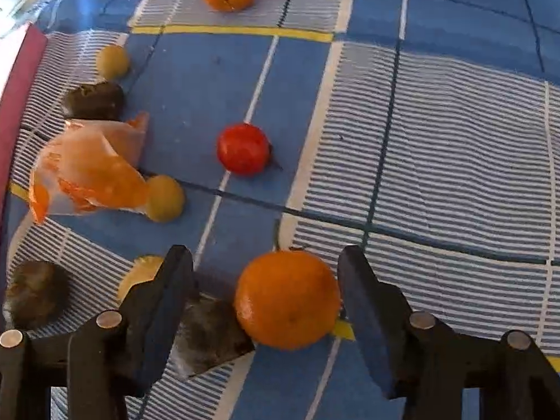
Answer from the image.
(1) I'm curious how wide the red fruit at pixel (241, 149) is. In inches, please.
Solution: 1.0 inches
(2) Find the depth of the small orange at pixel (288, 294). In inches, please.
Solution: 4.7 inches
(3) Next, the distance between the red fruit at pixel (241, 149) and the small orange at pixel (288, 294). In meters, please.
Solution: 0.075 meters
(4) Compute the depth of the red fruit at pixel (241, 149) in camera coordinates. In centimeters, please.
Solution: 16.8 centimeters
